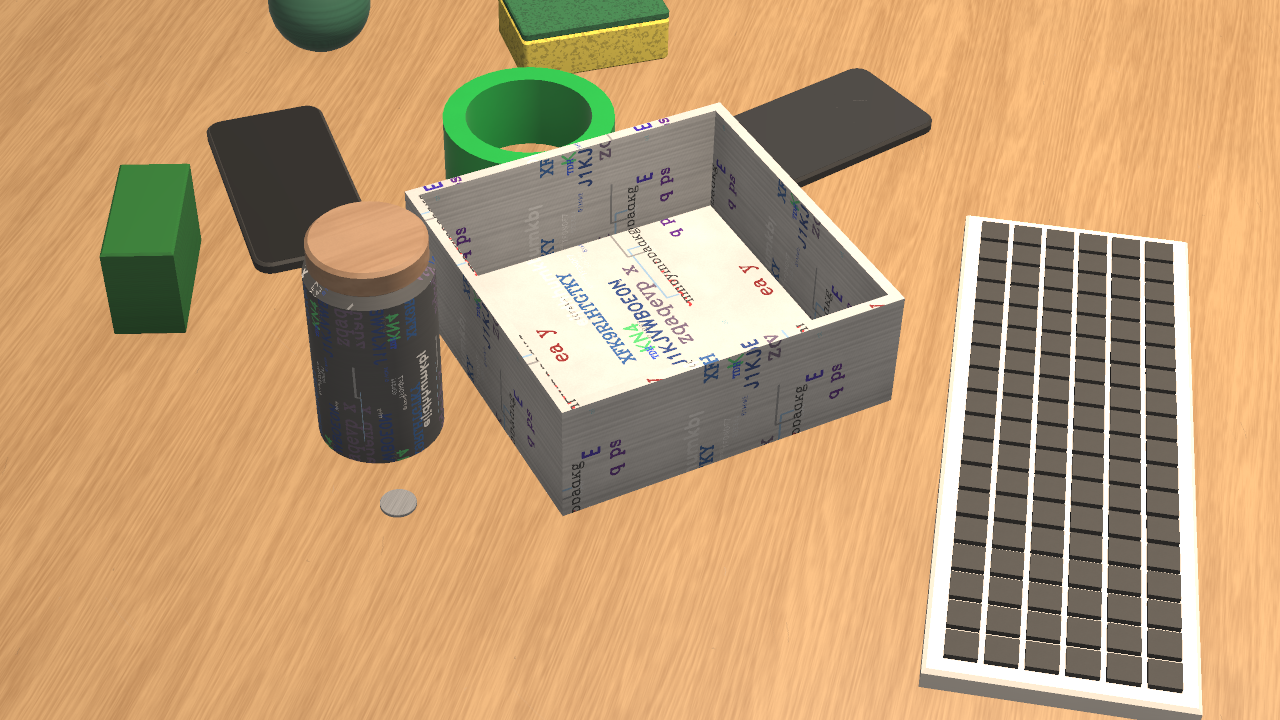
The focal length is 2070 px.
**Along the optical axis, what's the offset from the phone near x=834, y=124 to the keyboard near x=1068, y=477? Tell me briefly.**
-9.5 inches, approximately.

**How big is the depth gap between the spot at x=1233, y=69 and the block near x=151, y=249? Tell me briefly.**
Roughly 10.2 inches farther from the camera.

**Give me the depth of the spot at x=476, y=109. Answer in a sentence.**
It's 49.8 inches away.

